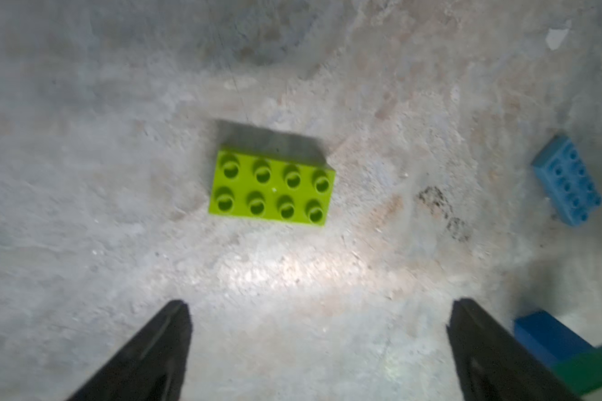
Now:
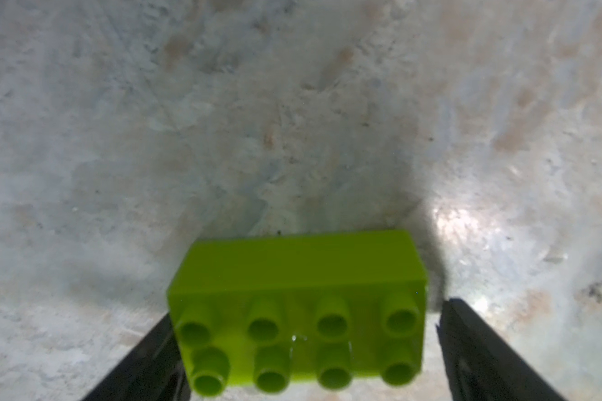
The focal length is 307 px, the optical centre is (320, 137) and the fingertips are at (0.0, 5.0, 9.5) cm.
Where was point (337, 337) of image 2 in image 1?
[294, 188]
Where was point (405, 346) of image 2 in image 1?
[321, 202]
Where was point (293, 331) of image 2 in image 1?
[273, 185]
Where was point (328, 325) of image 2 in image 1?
[291, 181]
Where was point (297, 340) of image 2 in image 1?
[273, 190]
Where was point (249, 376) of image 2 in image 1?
[245, 204]
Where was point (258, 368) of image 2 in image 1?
[252, 200]
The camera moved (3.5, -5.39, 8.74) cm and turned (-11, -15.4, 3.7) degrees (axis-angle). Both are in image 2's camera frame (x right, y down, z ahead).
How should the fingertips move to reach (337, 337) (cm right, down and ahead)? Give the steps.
Match in image 1: (294, 188)
Lens distortion: small
Corrected for the turn = (294, 188) rotated by (11, 15.4, -3.7) degrees = (379, 127)
Disparity in y = 127 - 337 = -210 px
Pixels from centre = 127 - 137 = -10 px
Depth = (focal length * move down - pixels from centre * move ahead) / disparity = (307 * (-5.39) - (-10) * 8.74) / (-210) = (-1654.73 - (-87.4)) / (-210) = -1567.33 / (-210) = 7.5 cm
Right of the camera ≈ 0.4 cm
Down from the camera ≈ 4.5 cm
From the fingertips = (right, down, depth) - fingertips = (0.4, 4.5, 7.5) - (0.0, 5.0, 9.5) = (0.4, -0.5, -2.0) cm
Between the fingers? maybe
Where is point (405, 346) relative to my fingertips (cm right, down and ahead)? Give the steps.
Match in image 1: (321, 202)
Lens distortion: small
Corrected for the turn = (321, 202) rotated by (11, 15.4, -3.7) degrees = (407, 140)
Disparity in y = 140 - 346 = -206 px
Pixels from centre = 140 - 137 = 3 px
Depth = (focal length * move down - pixels from centre * move ahead) / disparity = (307 * (-5.39) - 3 * 8.74) / (-206) = (-1654.73 - 26.22) / (-206) = -1680.95 / (-206) = 8.2 cm
Right of the camera ≈ 2.3 cm
Down from the camera ≈ 5.2 cm
From the fingertips = (right, down, depth) - fingertips = (2.3, 5.2, 8.2) - (0.0, 5.0, 9.5) = (2.3, 0.2, -1.3) cm
Between the fingers? maybe
